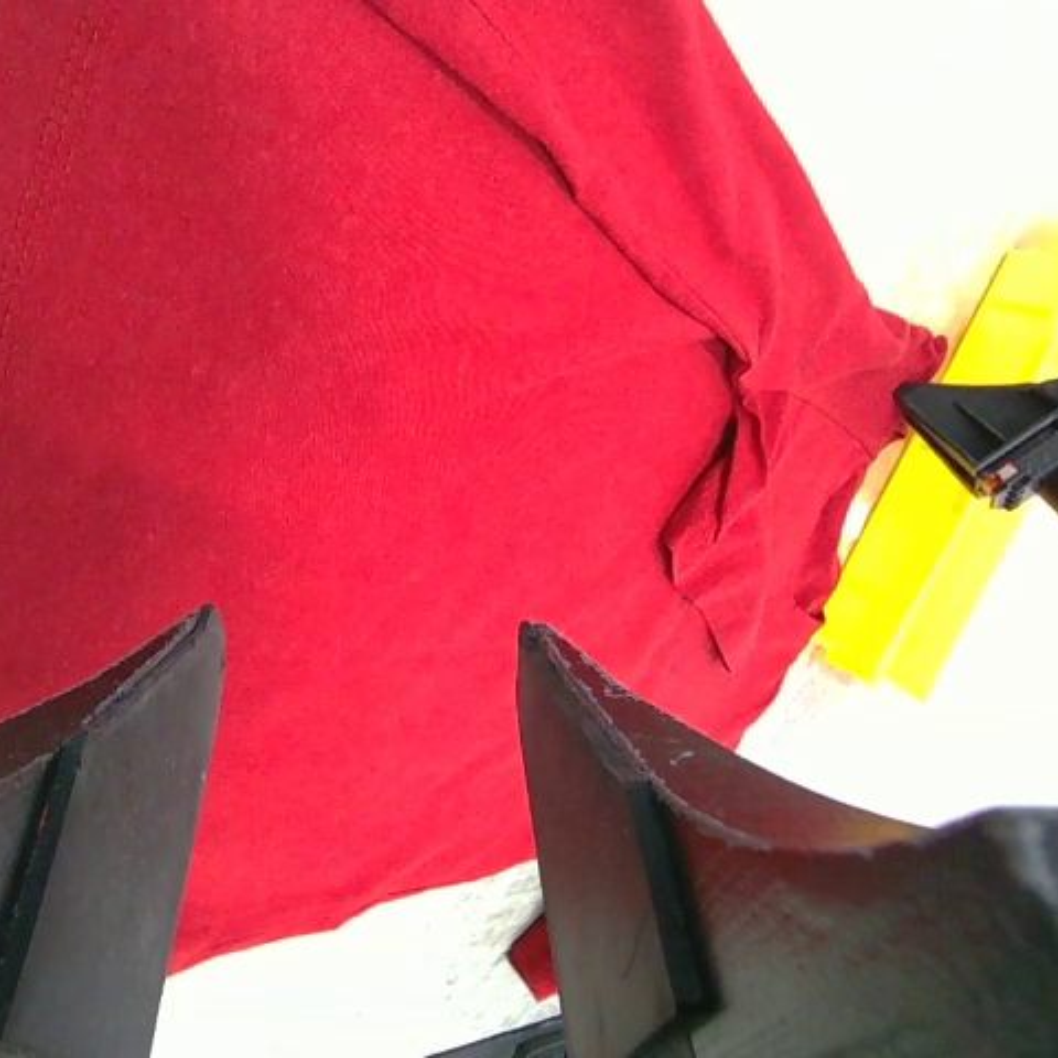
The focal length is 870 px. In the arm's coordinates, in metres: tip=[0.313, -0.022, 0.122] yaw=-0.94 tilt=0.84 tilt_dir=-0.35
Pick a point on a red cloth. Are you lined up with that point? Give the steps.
Red cloth: pixel (397, 329)
Going straight down, the gripper lands at: (89, 462)
Gap right in the picture ≈ 0.104 m
Gap up in the picture ≈ 0.019 m
Picture right, in the arm's axes = (cos(yaw), sin(yaw)) = (cos(-0.94), sin(-0.94)) = (0.590, -0.808)
Picture up, in the arm's axes = (-sin(yaw), cos(yaw)) = (0.808, 0.590)
Move = gap right × picture right + gap up × picture up = 0.104 × (0.590, -0.808) + 0.019 × (0.808, 0.590) = (0.077, -0.073) m
New position = tip + move = (0.313, -0.022) + (0.077, -0.073) = (0.390, -0.095) m
Length of the move = √(0.077² + (-0.073)²) = 0.106 m
Lined up (within 0.02 m)? 0.106 ≥ 0.02, so no
